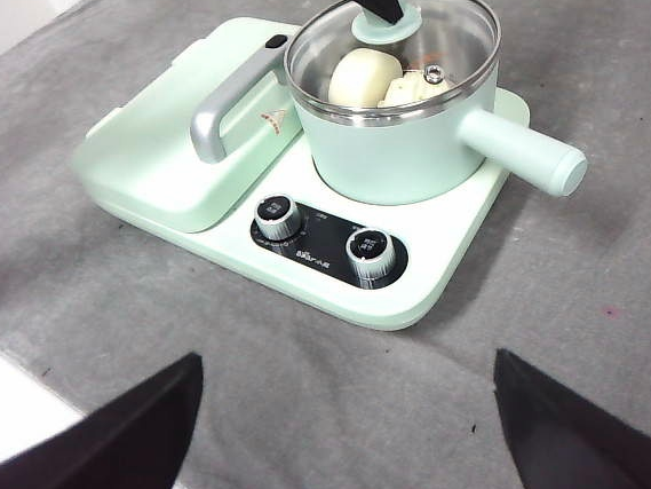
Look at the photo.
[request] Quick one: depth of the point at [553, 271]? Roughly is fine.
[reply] 40cm
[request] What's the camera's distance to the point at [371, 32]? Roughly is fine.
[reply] 36cm
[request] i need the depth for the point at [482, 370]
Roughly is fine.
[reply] 36cm
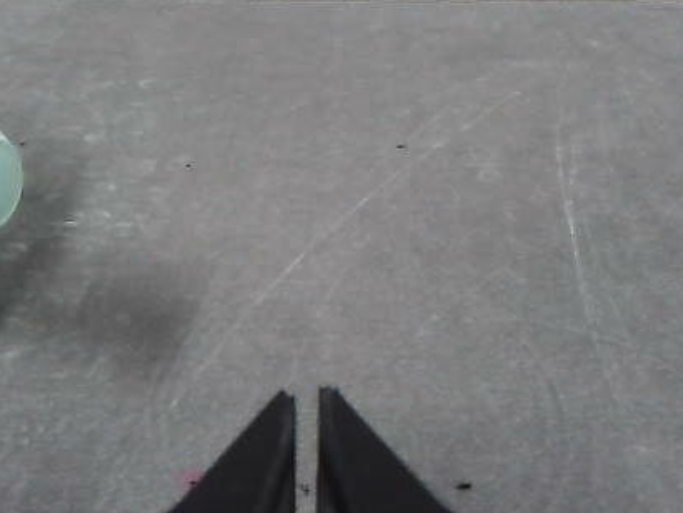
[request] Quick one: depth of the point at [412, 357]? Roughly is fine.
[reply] 31cm
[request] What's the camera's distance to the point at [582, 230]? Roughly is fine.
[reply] 39cm
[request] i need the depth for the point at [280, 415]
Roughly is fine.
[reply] 11cm
